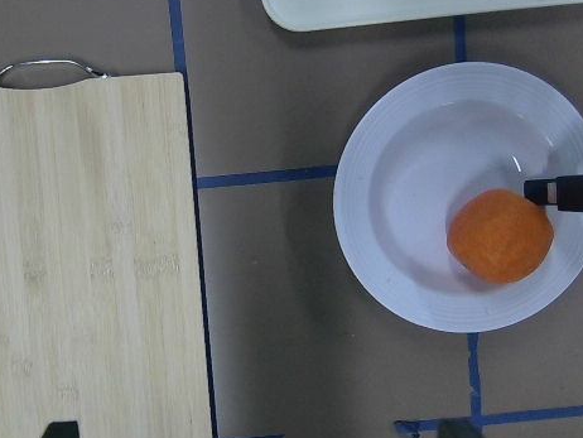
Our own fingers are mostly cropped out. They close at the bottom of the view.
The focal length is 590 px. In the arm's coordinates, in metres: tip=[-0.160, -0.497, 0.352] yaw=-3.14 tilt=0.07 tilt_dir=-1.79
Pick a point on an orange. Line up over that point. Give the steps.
Orange: at (500, 235)
Where the gripper would land: (219, 272)
Offset right in the picture ≈ 0.218 m
Offset up in the picture ≈ 0.032 m
Picture right, in the arm's axes = (cos(yaw), sin(yaw)) = (cos(-3.14), sin(-3.14)) = (-1.000, -0.002)
Picture up, in the arm's axes = (-sin(yaw), cos(yaw)) = (0.002, -1.000)
Move = offset right × picture right + offset up × picture up = 0.218 × (-1.000, -0.002) + 0.032 × (0.002, -1.000) = (-0.218, -0.032) m
New position = tip + move = (-0.160, -0.497) + (-0.218, -0.032) = (-0.378, -0.529) m
Length of the move = √((-0.218)² + (-0.032)²) = 0.220 m
Lined up already (within 0.02 m)? 0.220 ≥ 0.02, so no
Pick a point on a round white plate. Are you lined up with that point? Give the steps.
Round white plate: at (463, 129)
Where the gripper would land: (219, 272)
Offset right in the picture ≈ 0.209 m
Offset up in the picture ≈ 0.120 m
Picture right, in the arm's axes = (cos(yaw), sin(yaw)) = (cos(-3.14), sin(-3.14)) = (-1.000, -0.002)
Picture up, in the arm's axes = (-sin(yaw), cos(yaw)) = (0.002, -1.000)
Move = offset right × picture right + offset up × picture up = 0.209 × (-1.000, -0.002) + 0.120 × (0.002, -1.000) = (-0.209, -0.120) m
New position = tip + move = (-0.160, -0.497) + (-0.209, -0.120) = (-0.369, -0.617) m
Length of the move = √((-0.209)² + (-0.120)²) = 0.241 m
Lined up (within 0.02 m)? 0.241 ≥ 0.02, so no
